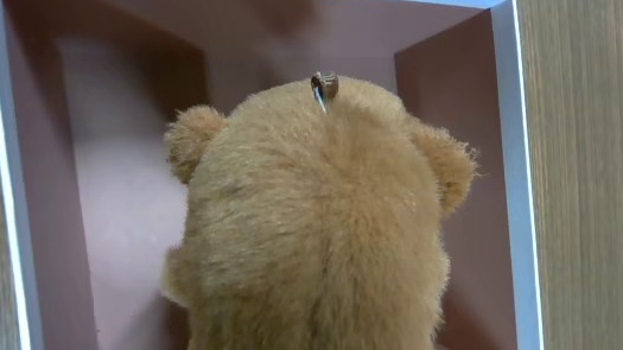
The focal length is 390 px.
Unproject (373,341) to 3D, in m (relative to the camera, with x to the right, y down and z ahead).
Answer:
(0.011, 0.029, 0.067)

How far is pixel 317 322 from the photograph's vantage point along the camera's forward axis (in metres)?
0.07

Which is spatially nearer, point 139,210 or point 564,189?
point 139,210

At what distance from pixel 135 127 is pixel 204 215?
0.14 meters

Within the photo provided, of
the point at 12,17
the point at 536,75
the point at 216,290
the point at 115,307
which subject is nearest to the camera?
the point at 216,290

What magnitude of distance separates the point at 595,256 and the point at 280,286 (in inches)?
14.72

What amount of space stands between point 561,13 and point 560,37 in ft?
0.07

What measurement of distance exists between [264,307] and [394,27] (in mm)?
163

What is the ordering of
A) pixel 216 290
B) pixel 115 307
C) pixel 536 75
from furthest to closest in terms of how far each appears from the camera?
1. pixel 536 75
2. pixel 115 307
3. pixel 216 290

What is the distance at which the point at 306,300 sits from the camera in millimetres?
70

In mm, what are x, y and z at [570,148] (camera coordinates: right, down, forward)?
(221, -22, 322)

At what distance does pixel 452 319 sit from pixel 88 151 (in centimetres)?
22.0

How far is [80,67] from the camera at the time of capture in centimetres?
18.2

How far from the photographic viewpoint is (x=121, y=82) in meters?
0.19

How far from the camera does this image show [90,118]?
0.18 meters

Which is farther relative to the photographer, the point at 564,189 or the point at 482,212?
the point at 564,189

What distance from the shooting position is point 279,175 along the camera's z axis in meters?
0.08

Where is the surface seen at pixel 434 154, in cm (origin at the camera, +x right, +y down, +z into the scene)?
(2.9, -0.5, 8.9)

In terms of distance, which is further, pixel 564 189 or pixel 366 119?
pixel 564 189

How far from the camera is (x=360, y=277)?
2.76 inches

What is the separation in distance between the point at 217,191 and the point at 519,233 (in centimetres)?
15.7

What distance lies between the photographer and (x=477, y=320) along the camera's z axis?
0.21 metres

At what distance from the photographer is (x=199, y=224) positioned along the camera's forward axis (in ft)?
0.26
